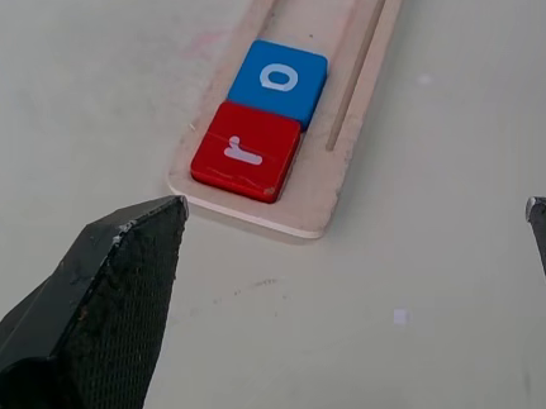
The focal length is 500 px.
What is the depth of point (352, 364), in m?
0.155
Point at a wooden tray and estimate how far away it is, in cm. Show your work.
Pixel: (328, 0)
Opposite edges: (232, 38), (374, 85)
Apparent span = sqrt((374 - 232)^2 + (85 - 38)^2) = 150 px
Physical span: about 6.3 cm
Distance = focal length * physical span / apparent span = 500 * 6.3 / 150 = 21.0 cm
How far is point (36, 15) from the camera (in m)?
0.214
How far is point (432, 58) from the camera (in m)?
0.210
